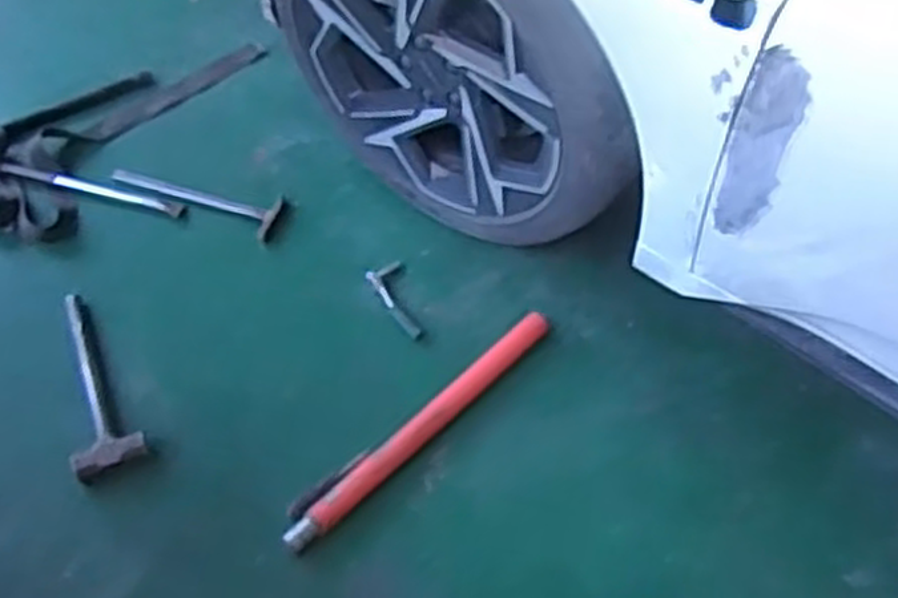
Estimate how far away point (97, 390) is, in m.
1.50
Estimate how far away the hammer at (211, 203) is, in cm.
176.1
